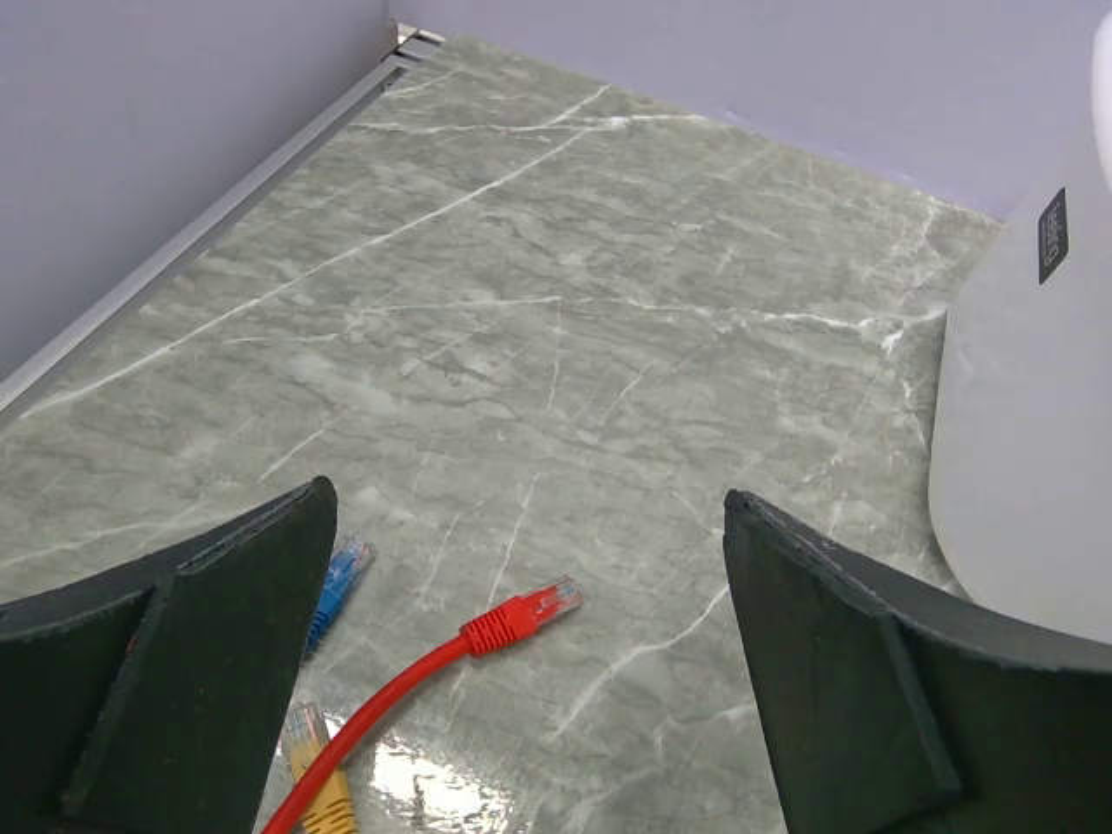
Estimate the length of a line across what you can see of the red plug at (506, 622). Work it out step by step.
True size: about 4.2 cm
Edge pixels: (468, 640), (577, 590)
Size in the image = sqrt((577 - 468)^2 + (640 - 590)^2) = 120 px
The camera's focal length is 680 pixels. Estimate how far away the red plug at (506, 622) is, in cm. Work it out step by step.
Depth = focal length * true size / size in the image = 680 * 4.2 / 120 = 23.8 cm
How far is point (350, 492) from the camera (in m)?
0.254
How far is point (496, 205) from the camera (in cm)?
36.5
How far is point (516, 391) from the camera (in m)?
0.293
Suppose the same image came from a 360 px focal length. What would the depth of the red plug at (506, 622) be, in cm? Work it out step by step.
Depth = focal length * true size / size in the image = 360 * 4.2 / 120 = 12.6 cm
